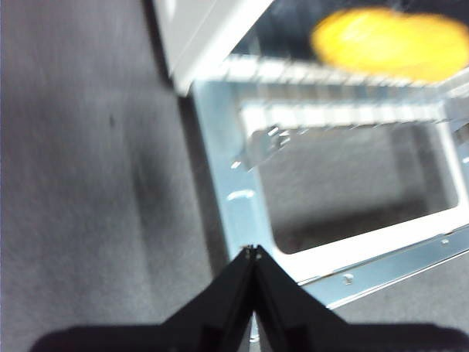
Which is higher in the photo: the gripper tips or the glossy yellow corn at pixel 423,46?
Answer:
the glossy yellow corn at pixel 423,46
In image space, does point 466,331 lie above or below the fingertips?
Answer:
below
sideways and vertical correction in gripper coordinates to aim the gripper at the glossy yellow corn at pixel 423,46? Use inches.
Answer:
4.5 in right, 3.0 in up
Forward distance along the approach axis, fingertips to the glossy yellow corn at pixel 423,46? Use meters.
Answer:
0.152 m
